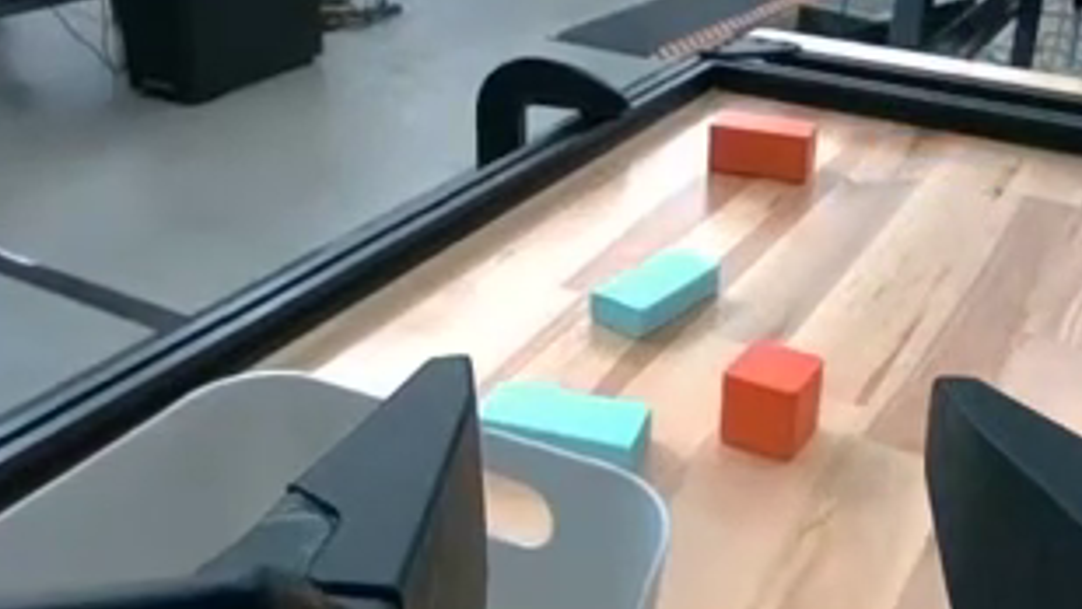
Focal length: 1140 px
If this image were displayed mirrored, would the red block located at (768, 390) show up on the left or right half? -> left
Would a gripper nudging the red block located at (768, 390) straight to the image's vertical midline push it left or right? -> left
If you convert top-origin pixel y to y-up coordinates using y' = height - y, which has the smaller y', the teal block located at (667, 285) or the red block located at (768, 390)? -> the red block
